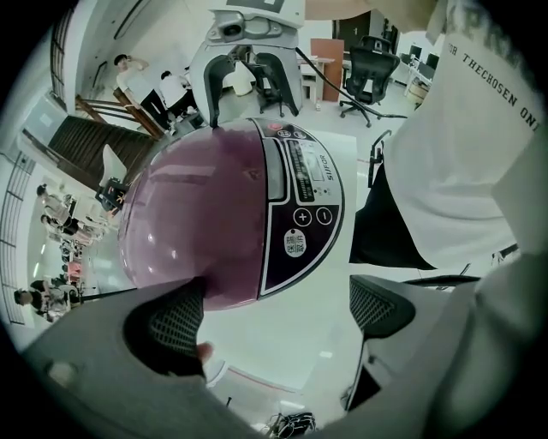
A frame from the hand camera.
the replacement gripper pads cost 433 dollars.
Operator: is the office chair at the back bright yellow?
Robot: no, it's black
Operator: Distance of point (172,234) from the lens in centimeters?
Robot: 8.8
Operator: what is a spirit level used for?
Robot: it's used to check whether a surface is perfectly horizontal or vertical.
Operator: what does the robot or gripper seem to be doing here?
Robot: handling a countertop appliance
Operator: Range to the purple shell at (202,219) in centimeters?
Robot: 9.8
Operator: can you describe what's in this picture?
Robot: a fisheye view of a bright room shows a shiny purple appliance with a dark button panel on a white table, with gripper jaws around it, a person in a white shirt on the right and more people in the background.
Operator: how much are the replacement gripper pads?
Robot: they cost 433 dollars.
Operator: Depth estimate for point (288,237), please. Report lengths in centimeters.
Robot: 9.9
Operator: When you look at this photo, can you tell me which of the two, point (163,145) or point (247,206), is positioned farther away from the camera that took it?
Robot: point (163,145)
